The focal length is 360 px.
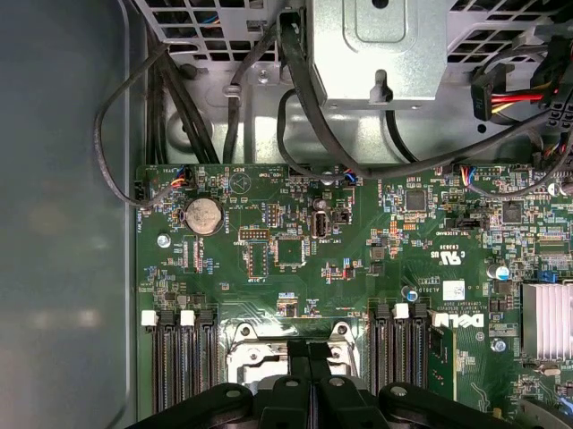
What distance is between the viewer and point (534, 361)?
207 mm

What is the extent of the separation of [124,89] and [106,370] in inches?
5.51

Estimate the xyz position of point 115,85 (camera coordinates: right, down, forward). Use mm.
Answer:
(-90, -70, 184)

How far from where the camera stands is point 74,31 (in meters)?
0.149

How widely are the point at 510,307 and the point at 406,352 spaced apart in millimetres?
68

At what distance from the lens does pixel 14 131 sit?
0.115 meters

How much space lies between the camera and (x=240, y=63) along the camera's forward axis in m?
0.214

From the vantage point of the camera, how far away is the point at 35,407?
123 mm

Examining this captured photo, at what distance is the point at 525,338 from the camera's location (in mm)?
205

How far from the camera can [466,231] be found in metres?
0.208

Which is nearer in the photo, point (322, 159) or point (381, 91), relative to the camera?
point (381, 91)

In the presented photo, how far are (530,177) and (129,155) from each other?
9.22 inches

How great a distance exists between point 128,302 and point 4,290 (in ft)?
0.294

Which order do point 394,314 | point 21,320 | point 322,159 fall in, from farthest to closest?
point 322,159 → point 394,314 → point 21,320

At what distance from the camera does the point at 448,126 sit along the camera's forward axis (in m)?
0.222

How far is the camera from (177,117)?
0.219 meters

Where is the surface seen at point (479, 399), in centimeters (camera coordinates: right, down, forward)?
(11.4, 10.7, 20.8)

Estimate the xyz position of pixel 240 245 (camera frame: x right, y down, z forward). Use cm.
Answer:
(-2.7, 1.5, 20.4)

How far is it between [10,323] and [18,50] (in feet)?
0.296

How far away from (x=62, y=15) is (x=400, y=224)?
0.191 metres

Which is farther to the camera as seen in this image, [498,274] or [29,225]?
[498,274]

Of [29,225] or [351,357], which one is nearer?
[29,225]

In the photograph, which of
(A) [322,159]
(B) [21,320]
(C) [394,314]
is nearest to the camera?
(B) [21,320]
